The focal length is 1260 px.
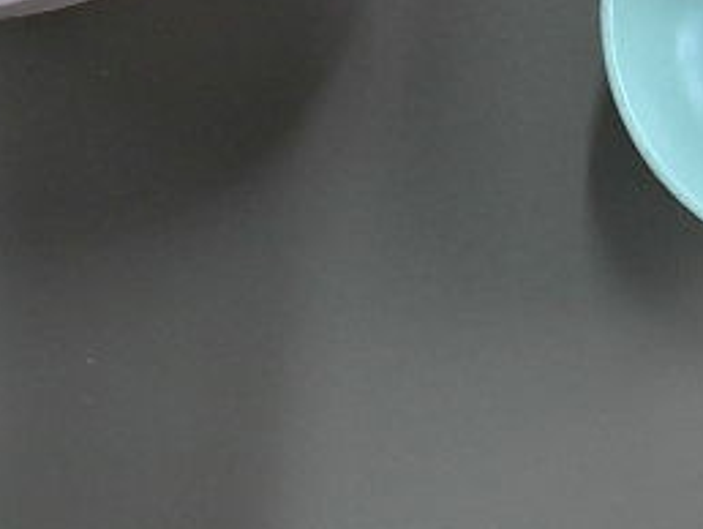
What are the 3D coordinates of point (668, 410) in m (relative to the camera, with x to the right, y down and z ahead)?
(0.097, 0.044, 0.376)

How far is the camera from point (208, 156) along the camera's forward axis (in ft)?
1.286

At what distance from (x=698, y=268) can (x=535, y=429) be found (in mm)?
70

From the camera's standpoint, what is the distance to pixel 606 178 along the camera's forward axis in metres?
0.381

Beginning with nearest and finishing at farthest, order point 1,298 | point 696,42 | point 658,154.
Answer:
1. point 658,154
2. point 696,42
3. point 1,298

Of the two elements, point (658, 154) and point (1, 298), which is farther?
point (1, 298)

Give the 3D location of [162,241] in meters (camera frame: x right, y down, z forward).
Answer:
(-0.057, -0.007, 0.392)

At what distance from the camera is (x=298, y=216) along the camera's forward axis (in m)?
0.389

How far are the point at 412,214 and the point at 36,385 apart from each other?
0.126m

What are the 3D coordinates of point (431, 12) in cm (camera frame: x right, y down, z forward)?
(2.5, -7.7, 38.7)

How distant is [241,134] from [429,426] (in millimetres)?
106

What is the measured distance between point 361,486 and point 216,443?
4.6 cm

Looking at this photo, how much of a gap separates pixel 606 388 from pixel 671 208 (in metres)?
0.058

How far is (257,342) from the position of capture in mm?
389

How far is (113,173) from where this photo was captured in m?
0.394

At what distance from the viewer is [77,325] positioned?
0.394 meters

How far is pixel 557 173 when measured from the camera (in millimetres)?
382

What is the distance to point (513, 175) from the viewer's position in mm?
383

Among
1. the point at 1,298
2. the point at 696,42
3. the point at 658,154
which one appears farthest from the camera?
the point at 1,298

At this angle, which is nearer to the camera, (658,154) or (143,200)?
(658,154)

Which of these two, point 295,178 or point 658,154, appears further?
point 295,178

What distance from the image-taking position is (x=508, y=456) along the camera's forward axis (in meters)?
0.380

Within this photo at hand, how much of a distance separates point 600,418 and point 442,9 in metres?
0.134
